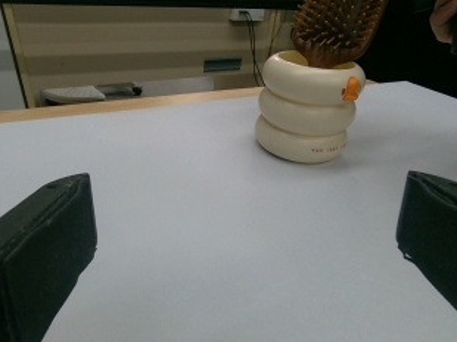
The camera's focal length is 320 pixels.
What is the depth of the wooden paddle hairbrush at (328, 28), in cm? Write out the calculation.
Actual size ≈ 7.9 cm
Edges: (294, 28), (376, 28)
Apparent size = 376 − 294 = 82 px
Depth = focal length × actual size ÷ apparent size = 320 × 7.9 ÷ 82 = 30.8 cm
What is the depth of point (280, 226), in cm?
24.8
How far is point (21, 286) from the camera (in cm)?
6.0
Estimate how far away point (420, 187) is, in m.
0.08
